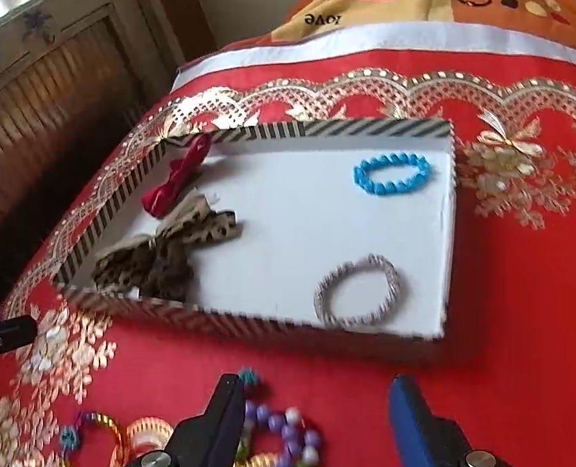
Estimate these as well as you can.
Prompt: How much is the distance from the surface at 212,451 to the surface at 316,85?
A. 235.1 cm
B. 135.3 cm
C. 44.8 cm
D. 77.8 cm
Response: C

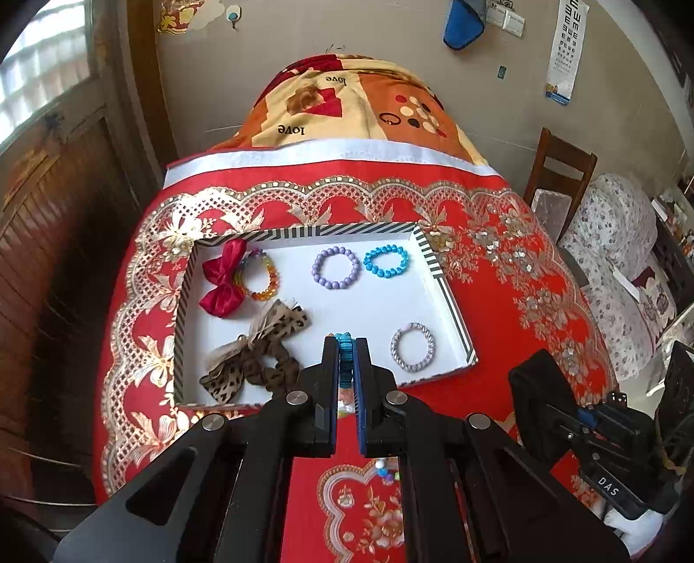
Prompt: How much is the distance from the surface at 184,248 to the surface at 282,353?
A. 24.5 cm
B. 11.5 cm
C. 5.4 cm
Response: A

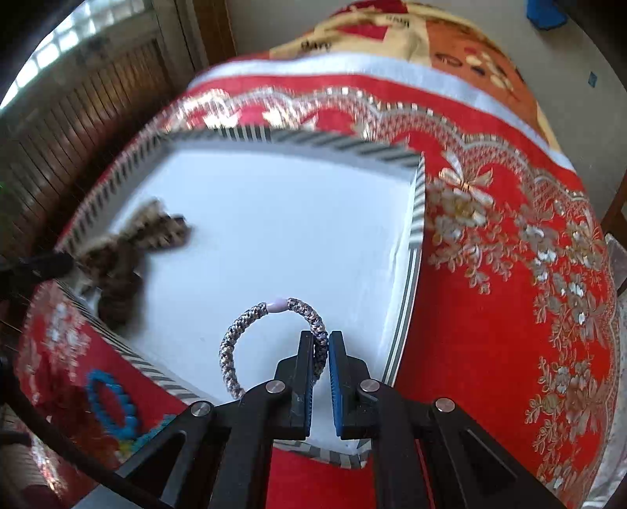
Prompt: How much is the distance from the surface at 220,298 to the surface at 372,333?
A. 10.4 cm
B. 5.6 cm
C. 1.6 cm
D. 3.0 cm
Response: A

